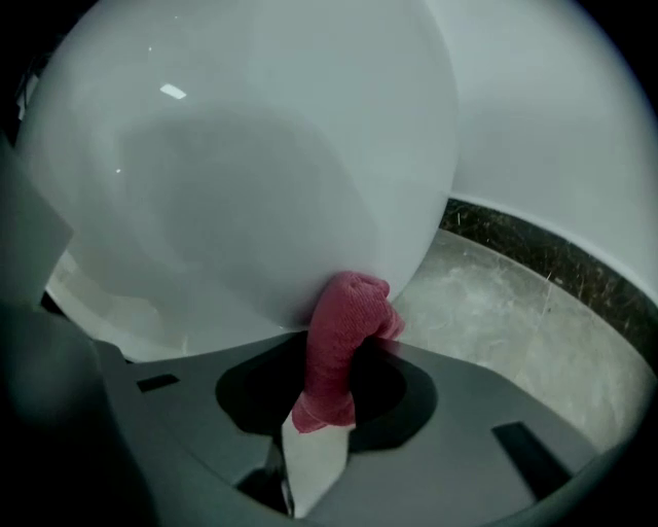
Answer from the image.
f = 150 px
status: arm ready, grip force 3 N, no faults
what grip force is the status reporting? 3 N
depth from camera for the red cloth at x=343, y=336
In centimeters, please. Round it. 8 centimeters
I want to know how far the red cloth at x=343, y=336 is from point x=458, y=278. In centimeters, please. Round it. 30 centimeters
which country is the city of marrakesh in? morocco
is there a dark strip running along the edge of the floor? yes, there is
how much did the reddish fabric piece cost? can't tell its price from a photo.
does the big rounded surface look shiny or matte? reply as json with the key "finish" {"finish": "shiny"}
